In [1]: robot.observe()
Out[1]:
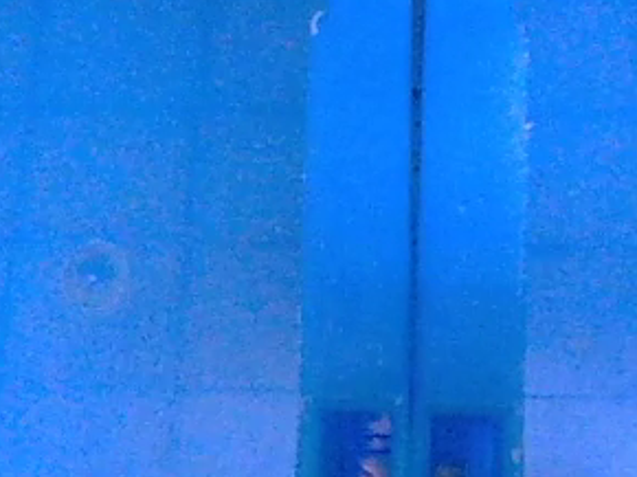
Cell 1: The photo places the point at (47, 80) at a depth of 22 cm.
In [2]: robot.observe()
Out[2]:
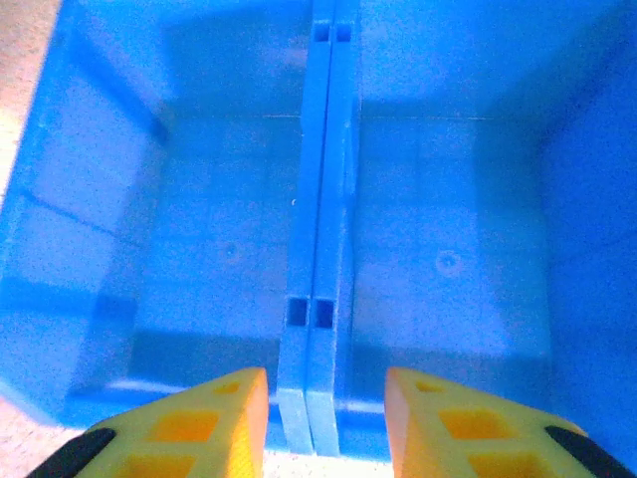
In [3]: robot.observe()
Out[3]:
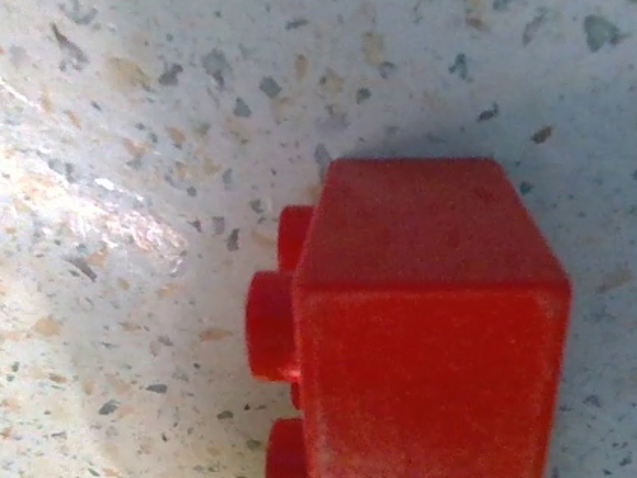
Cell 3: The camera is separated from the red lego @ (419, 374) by 4 cm.
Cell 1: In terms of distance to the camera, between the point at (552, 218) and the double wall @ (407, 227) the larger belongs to the point at (552, 218).
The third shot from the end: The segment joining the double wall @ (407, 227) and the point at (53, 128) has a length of 15 cm.
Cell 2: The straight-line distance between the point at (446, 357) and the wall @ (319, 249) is 14 cm.
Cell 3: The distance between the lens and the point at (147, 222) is 7 cm.
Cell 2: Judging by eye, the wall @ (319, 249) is 16 cm from the camera.
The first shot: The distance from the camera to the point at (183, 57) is 22 cm.
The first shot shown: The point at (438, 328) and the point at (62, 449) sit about 14 cm from each other.
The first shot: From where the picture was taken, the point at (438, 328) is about 8 cm away.
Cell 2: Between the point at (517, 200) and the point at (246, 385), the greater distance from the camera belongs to the point at (517, 200).
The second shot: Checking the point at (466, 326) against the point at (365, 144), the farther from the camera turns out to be the point at (365, 144).
